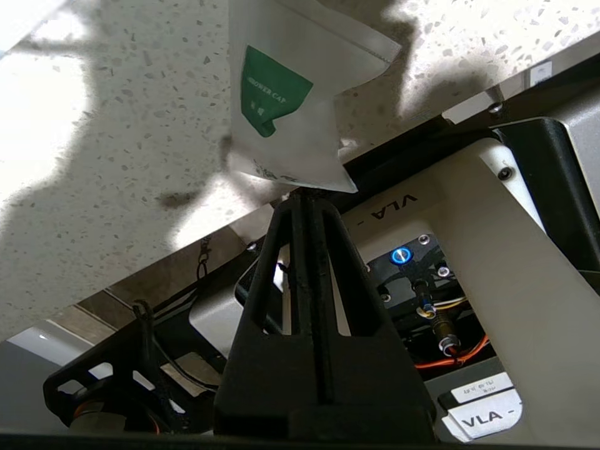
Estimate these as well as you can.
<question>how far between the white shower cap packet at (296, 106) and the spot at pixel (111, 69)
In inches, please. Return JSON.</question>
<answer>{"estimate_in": 3.4}</answer>
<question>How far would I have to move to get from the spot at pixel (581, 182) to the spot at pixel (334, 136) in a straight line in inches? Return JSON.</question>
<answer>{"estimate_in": 8.7}</answer>
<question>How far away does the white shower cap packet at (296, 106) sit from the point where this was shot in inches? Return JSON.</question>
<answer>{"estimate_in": 5.9}</answer>
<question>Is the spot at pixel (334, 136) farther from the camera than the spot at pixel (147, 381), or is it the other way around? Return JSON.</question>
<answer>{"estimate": "spot at pixel (147, 381)"}</answer>
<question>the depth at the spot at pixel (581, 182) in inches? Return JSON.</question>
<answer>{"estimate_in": 11.8}</answer>
